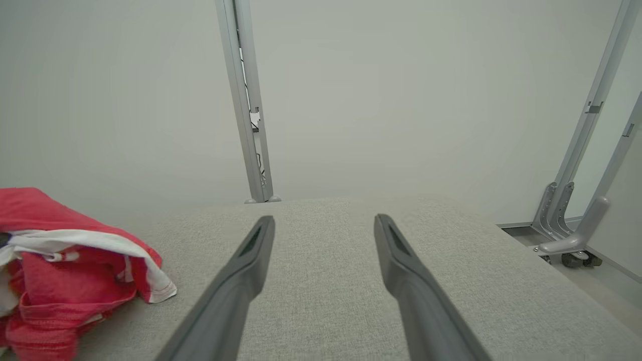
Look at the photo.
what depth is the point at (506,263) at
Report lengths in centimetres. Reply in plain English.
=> From the lens, the point at (506,263) is about 28.1 cm away.
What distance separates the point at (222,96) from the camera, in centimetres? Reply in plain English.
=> The z-distance from the camera to the point at (222,96) is 62.3 cm.
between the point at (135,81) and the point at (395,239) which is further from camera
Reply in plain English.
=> For the point at (135,81) versus the point at (395,239), the deeper object is the point at (135,81).
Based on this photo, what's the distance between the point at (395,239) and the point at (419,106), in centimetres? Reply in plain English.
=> The point at (395,239) and the point at (419,106) sit about 67.5 cm from each other.
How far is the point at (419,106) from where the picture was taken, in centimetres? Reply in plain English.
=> The camera is separated from the point at (419,106) by 67.8 cm.
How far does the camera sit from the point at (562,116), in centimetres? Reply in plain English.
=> From the look of it, the point at (562,116) is 71.7 cm from the camera.
